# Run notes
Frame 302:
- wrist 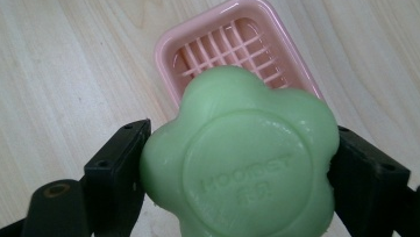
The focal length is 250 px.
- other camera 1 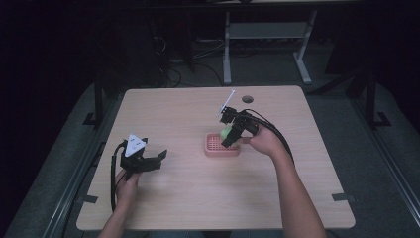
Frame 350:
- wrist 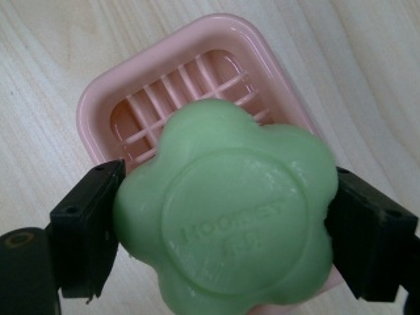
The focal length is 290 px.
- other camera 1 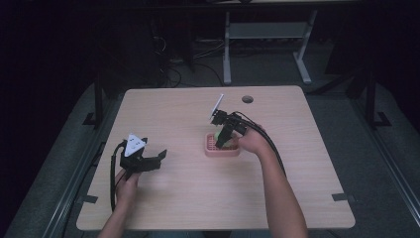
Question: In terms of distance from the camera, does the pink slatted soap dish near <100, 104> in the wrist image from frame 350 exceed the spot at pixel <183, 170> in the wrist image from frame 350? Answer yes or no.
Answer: yes

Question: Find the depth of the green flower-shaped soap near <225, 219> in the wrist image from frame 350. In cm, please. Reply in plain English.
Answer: 7.0 cm, roughly.

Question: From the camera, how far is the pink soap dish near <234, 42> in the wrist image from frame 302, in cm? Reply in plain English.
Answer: I'd estimate 17.5 cm.

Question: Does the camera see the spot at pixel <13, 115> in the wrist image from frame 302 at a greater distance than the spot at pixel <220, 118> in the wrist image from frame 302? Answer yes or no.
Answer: yes

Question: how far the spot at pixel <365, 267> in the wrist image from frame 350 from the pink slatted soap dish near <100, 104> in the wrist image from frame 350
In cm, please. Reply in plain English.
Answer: About 10.4 cm apart.

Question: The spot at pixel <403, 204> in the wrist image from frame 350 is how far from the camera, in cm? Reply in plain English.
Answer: Its depth is about 15.3 cm.

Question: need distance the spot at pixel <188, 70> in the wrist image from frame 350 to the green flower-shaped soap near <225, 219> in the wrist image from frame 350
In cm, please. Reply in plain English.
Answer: Estimated: 8.0 cm.

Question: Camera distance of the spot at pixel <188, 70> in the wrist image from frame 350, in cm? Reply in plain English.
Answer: That's 12.7 cm.

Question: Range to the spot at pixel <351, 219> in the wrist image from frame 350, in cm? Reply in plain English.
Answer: The depth is 7.7 cm.

